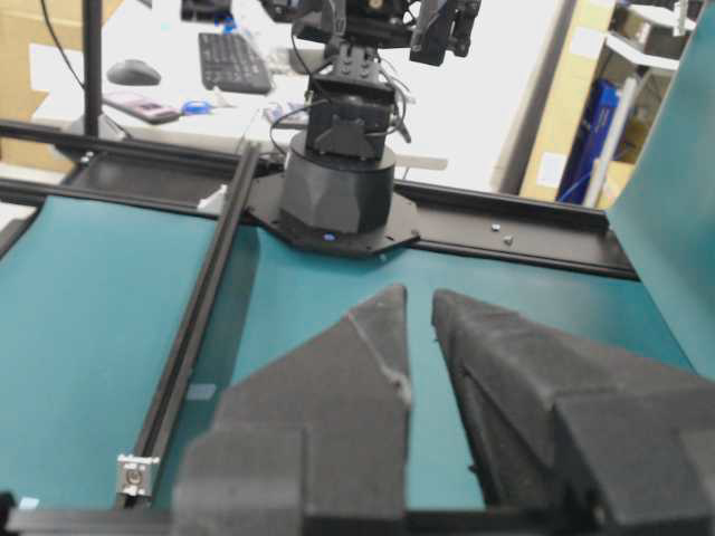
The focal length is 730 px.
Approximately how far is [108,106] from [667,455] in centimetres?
117.3

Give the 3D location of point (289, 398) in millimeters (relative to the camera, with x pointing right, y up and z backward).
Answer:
(-7, -14, -84)

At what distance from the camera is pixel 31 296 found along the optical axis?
66.0 cm

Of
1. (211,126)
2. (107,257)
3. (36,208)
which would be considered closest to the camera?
(107,257)

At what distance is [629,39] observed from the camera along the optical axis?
233.2 centimetres

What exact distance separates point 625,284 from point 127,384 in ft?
2.00

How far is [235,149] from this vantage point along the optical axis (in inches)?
44.06

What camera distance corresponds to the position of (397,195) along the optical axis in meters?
0.95

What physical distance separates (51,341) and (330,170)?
0.33 metres

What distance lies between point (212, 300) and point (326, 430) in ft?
1.94

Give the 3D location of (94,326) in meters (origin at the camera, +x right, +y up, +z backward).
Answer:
(-0.227, -0.042, -0.638)

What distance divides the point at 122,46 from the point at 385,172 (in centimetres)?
86.1

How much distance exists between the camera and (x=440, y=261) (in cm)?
85.9

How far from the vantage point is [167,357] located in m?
0.62

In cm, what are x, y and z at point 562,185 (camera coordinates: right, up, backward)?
(80.7, 35.7, -280.1)

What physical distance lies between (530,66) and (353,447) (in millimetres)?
2551

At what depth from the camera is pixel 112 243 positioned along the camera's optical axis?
30.15 inches

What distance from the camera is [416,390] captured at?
638 millimetres

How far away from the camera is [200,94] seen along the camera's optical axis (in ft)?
4.13

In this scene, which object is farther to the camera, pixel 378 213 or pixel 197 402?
pixel 378 213

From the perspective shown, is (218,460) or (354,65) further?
(354,65)

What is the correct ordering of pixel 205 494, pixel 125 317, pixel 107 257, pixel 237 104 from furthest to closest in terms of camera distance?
1. pixel 237 104
2. pixel 107 257
3. pixel 125 317
4. pixel 205 494
